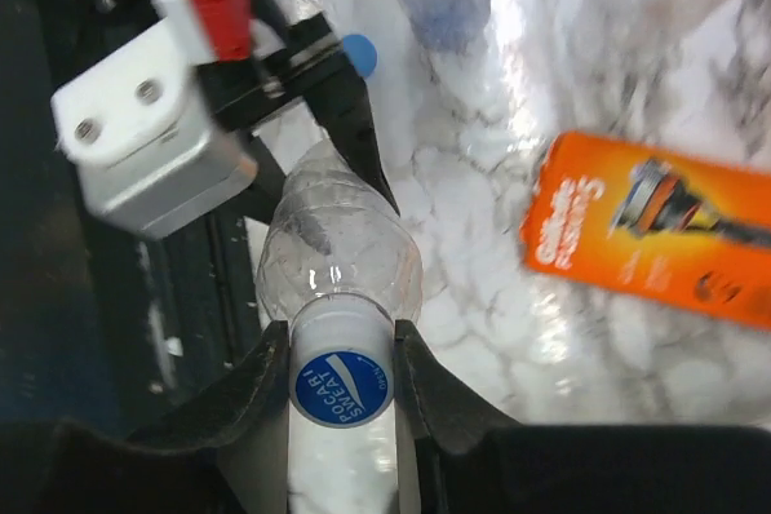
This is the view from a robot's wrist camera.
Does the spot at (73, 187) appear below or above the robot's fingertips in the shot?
above
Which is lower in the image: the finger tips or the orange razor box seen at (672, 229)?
the finger tips
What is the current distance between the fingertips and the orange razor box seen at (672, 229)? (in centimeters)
roughly 28.9 cm
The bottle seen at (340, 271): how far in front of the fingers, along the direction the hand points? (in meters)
roughly 0.020 m
